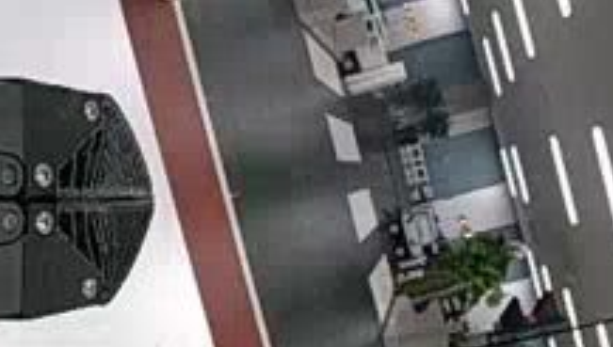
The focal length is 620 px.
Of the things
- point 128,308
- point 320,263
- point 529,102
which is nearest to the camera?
point 128,308

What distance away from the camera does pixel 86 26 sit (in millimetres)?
564

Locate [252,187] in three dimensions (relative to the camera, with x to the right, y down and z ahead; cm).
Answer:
(-31.5, 8.9, 374.4)

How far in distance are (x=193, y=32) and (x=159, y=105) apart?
0.83m

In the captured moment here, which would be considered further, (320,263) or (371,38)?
(371,38)

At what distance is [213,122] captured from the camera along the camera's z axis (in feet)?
11.07

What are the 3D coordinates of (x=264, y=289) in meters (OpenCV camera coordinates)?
(-0.233, 0.656, 3.474)

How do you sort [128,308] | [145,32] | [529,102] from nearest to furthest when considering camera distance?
[128,308]
[145,32]
[529,102]

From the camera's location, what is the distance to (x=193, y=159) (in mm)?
2986

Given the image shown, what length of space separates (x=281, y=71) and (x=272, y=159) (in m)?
1.23

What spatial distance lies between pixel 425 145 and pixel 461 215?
1.19 m

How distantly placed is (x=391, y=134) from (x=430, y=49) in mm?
1351

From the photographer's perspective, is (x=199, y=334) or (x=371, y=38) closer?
(x=199, y=334)

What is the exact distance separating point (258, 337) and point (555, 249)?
6.42m

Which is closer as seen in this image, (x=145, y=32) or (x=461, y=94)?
(x=145, y=32)

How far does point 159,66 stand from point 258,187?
48.09 inches

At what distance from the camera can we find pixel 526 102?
320.77 inches

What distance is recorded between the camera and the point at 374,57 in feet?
28.54

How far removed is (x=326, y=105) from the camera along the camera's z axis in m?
7.06

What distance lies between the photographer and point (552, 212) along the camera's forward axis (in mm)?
8424

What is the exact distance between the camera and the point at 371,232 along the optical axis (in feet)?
24.78

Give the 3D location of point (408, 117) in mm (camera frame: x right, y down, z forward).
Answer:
(1510, -826, 8994)

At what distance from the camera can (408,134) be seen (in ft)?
29.59
